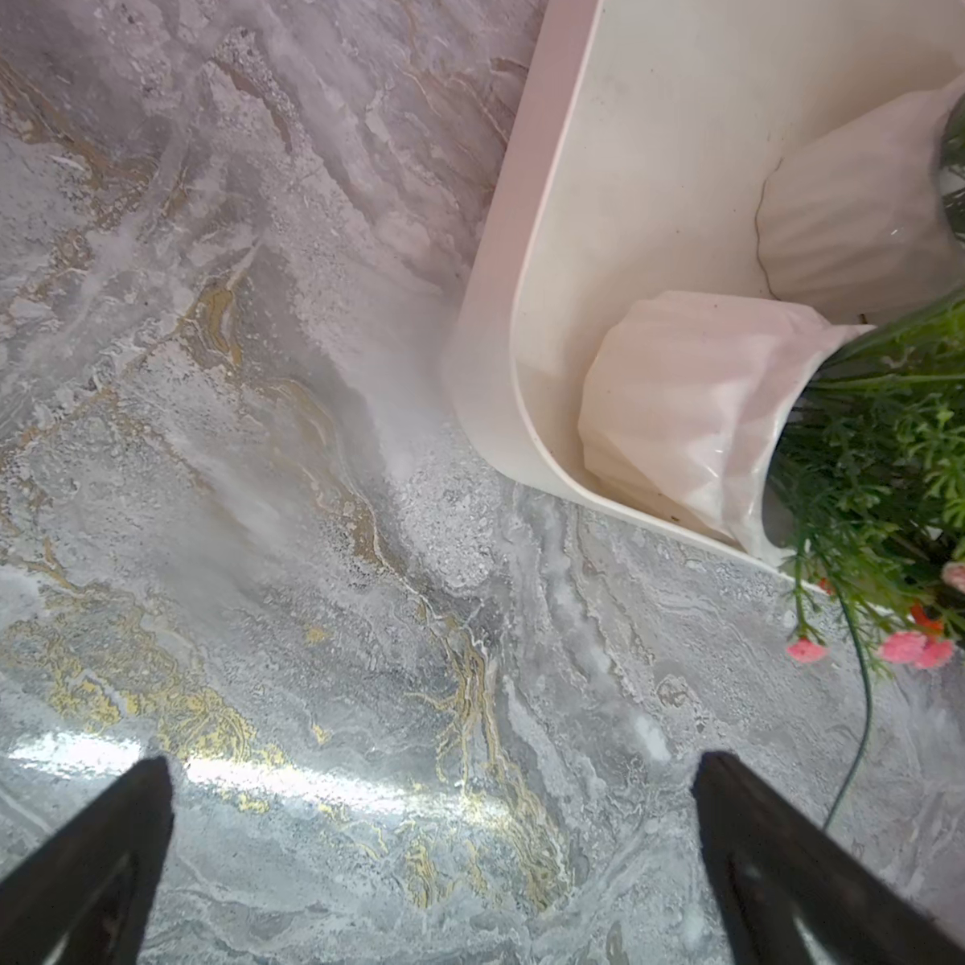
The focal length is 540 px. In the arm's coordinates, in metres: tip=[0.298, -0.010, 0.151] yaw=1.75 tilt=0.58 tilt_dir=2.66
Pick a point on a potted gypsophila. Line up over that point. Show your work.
Potted gypsophila: pixel (901, 203)
Spot straight below the gripper: (313, 598)
Gap right in the picture ≈ 0.245 m
Gap up in the picture ≈ 0.158 m
Picture right, in the arm's axes = (cos(yaw), sin(yaw)) = (cos(1.75), sin(1.75)) = (-0.178, 0.984)
Picture up, in the arm's axes = (-sin(yaw), cos(yaw)) = (-0.984, -0.178)
Move = gap right × picture right + gap up × picture up = 0.245 × (-0.178, 0.984) + 0.158 × (-0.984, -0.178) = (-0.199, 0.213) m
New position = tip + move = (0.298, -0.010) + (-0.199, 0.213) = (0.099, 0.203) m
Distance to move = √((-0.199)² + 0.213²) = 0.291 m
Lined up to begin with (within 0.02 m)? 0.291 ≥ 0.02, so no
